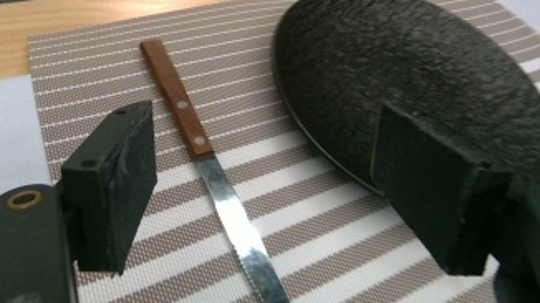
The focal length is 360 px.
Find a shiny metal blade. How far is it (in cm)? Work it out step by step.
Pixel: (244, 235)
Edge pixels: (234, 244), (258, 233)
Size in the image = √((258 − 234)² + (244 − 233)²) = 26 px
Real size ≈ 1.5 cm
Distance from the camera = focal length × real size ÷ size in the image = 360 × 1.5 ÷ 26 = 20.8 cm
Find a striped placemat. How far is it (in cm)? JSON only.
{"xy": [356, 269], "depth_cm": 19.5}
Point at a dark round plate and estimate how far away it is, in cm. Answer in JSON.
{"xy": [371, 47], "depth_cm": 29.0}
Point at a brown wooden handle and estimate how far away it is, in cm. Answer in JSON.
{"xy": [163, 72], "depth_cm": 24.3}
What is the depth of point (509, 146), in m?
0.247
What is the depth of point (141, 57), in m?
0.259
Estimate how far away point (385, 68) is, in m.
0.280
